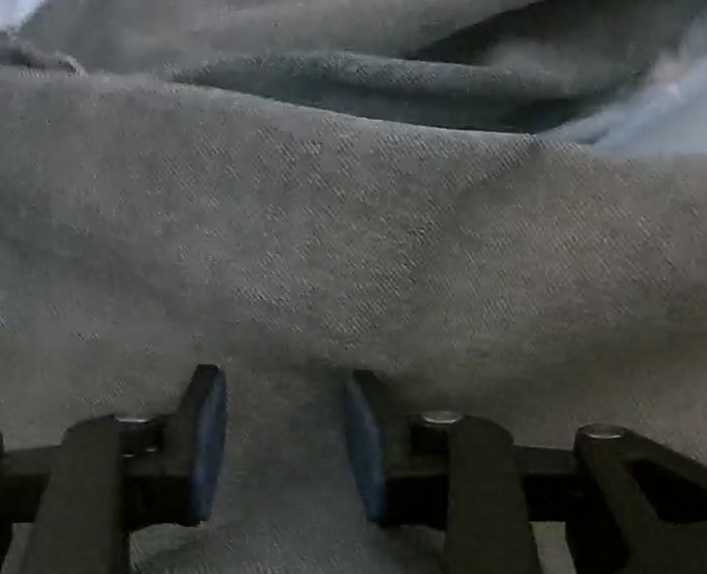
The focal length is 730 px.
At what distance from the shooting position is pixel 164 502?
0.09 m

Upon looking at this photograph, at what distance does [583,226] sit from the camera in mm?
112

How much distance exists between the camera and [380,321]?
0.12 metres

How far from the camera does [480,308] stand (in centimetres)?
11.6

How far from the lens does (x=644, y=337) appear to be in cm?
11.1

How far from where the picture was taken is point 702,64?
185mm

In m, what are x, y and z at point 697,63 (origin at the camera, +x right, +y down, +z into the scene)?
(0.097, -0.059, 0.186)

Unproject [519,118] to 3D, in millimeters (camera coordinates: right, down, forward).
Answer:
(38, -37, 163)

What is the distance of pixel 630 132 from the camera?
182 mm

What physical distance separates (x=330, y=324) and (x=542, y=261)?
0.04 meters

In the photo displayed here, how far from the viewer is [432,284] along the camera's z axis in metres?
0.12

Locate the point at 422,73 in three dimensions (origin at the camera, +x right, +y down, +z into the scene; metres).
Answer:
(0.015, -0.044, 0.150)

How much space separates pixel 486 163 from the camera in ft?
0.38
